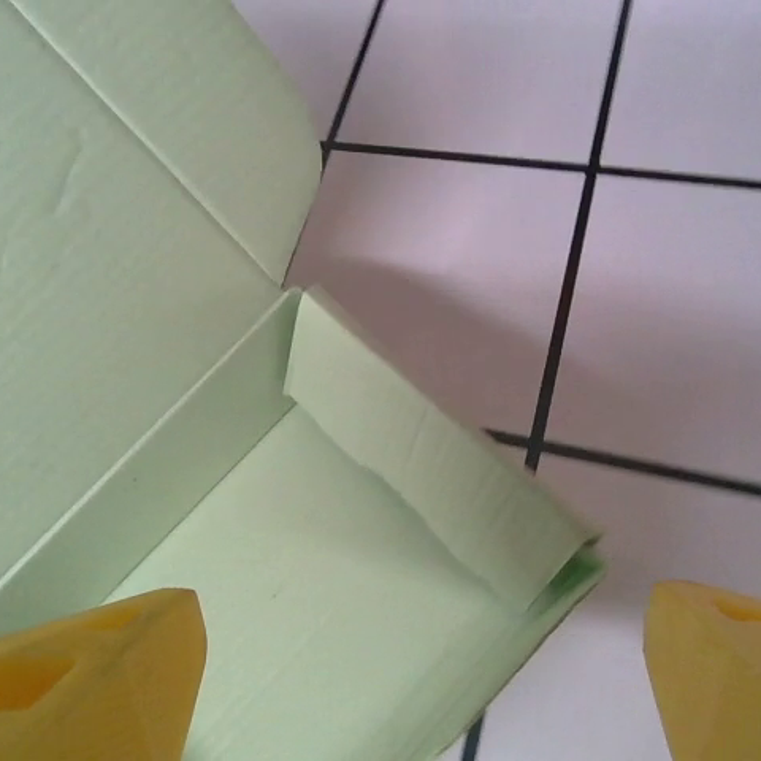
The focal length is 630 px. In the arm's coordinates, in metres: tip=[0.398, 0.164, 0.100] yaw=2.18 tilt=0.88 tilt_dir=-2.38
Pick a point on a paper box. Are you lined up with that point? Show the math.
Paper box: at (92, 317)
Where the gripper would land if lowered straight down: (478, 635)
Error right in the picture: about -0.081 m
Error up in the picture: about 0.069 m
Picture right, in the arm's axes = (cos(yaw), sin(yaw)) = (cos(2.18), sin(2.18)) = (-0.572, 0.820)
Picture up, in the arm's axes = (-sin(yaw), cos(yaw)) = (-0.820, -0.572)
Move = error right * picture right + error up * picture up = -0.081 * (-0.572, 0.820) + 0.069 * (-0.820, -0.572) = (-0.010, -0.106) m
Target = tip + move = (0.398, 0.164) + (-0.010, -0.106) = (0.388, 0.058) m
Length of the move = sqrt((-0.010)^2 + (-0.106)^2) = 0.106 m
Lined up (within 0.02 m)? 0.106 >= 0.02, so no
